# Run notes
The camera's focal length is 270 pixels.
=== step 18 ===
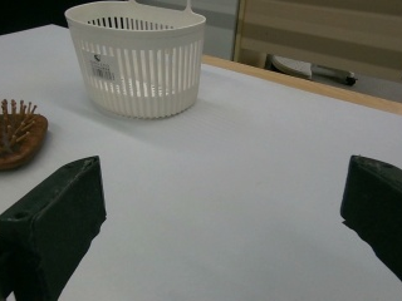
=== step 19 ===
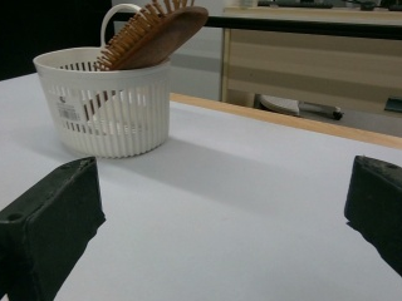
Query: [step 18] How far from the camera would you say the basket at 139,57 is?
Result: 266 mm.
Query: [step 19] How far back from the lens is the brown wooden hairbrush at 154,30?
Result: 241 mm.
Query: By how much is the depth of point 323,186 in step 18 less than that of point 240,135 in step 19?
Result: 124 mm.
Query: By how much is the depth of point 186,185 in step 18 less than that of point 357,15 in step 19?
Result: 856 mm.
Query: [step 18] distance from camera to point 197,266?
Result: 180 mm.
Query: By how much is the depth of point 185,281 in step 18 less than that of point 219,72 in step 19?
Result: 1332 mm.
